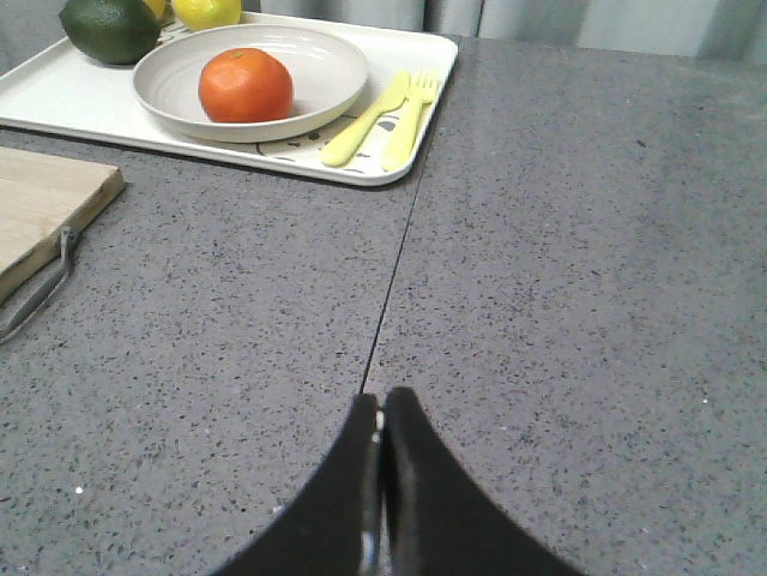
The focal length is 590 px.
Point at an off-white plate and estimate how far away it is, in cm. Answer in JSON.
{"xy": [326, 66], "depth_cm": 58.2}
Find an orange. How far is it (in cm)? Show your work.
Pixel: (246, 84)
Endpoints: (199, 85), (291, 85)
Apparent span = 291 - 199 = 92 px
Physical span ~ 6.9 cm
Distance from the camera = focal length * physical span / apparent span = 590 * 6.9 / 92 = 44.2 cm
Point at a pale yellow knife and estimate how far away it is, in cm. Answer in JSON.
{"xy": [337, 153], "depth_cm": 45.7}
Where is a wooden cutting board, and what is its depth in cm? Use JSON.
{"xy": [49, 192], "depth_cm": 40.0}
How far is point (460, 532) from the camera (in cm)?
6.8
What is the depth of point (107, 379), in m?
0.309
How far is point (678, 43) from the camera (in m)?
0.626
